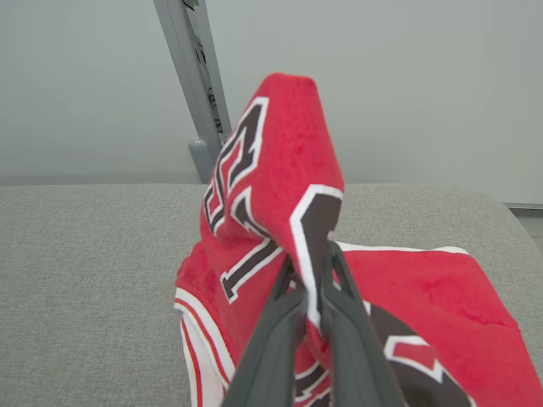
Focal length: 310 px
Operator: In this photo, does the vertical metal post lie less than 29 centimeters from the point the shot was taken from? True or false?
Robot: false
